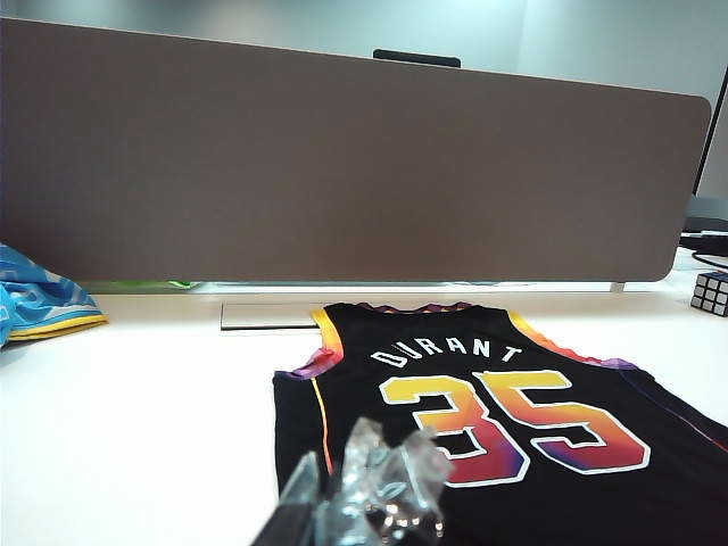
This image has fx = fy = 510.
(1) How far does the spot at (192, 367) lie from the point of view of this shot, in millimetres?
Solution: 545
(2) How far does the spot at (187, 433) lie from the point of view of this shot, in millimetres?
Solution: 439
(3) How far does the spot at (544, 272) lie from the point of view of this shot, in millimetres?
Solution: 872
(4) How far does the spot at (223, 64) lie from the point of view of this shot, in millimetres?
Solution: 641
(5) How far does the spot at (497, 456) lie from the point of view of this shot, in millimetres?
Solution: 436
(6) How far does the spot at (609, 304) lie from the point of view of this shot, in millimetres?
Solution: 873
